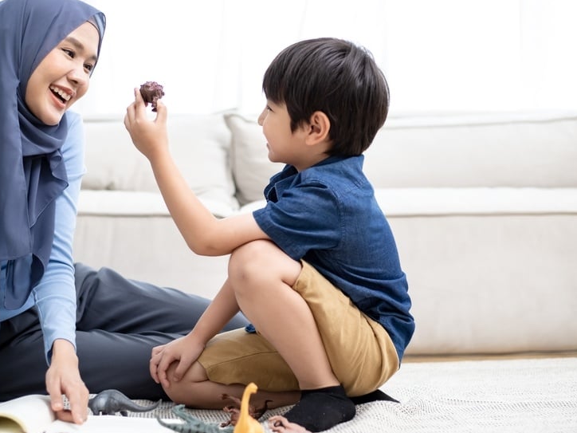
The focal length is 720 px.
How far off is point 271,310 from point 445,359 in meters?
0.91

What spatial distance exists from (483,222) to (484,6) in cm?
160

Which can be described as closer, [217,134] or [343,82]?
[343,82]

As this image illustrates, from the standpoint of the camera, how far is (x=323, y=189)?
3.71 feet

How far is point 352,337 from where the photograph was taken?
3.70ft

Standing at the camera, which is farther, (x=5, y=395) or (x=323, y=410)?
(x=5, y=395)

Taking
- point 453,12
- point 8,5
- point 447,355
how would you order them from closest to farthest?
point 8,5 < point 447,355 < point 453,12

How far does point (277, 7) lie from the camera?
3.09 meters

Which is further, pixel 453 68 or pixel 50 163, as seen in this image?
pixel 453 68

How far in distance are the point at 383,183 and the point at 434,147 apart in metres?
0.21

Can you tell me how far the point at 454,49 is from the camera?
3.16m

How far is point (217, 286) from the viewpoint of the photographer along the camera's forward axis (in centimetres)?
186

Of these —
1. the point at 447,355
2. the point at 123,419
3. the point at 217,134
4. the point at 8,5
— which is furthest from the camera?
the point at 217,134

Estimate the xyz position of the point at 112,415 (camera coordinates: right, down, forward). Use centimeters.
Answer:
(-28, 32, 115)

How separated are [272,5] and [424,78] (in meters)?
0.73

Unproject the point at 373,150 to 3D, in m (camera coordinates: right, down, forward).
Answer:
(0.28, -0.22, 2.35)

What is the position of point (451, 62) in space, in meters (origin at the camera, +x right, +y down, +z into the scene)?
(0.71, -0.67, 3.16)

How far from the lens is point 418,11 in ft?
10.3

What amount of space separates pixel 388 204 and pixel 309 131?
76 cm

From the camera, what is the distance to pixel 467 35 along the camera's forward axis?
316 cm

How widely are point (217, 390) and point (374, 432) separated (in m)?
0.31

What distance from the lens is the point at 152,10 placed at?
3.10 metres

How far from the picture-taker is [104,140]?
2.34 meters
